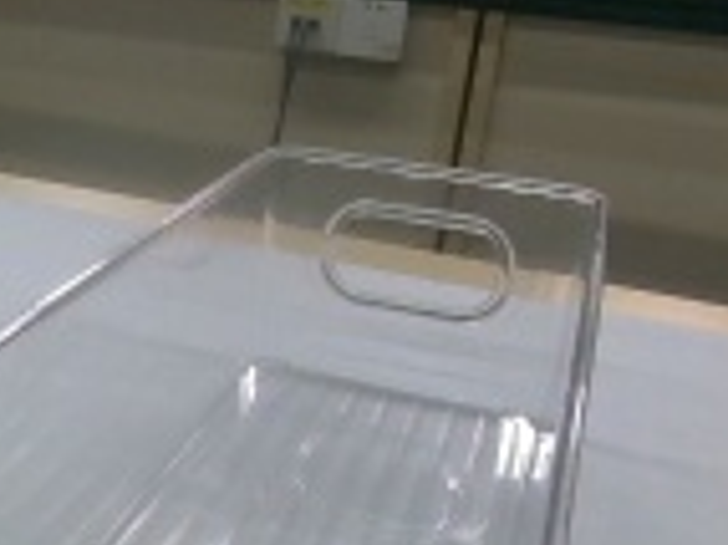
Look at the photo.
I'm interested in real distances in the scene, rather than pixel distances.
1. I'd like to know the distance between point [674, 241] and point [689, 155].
About 0.114m.
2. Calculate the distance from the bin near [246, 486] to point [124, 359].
About 0.064m.
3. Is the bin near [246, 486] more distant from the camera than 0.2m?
Yes.
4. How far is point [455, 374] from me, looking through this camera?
About 0.364m.
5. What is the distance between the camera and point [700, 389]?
About 0.400m.
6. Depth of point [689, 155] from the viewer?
About 1.540m.
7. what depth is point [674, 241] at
About 1.579m.
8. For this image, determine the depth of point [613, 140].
About 1.551m.
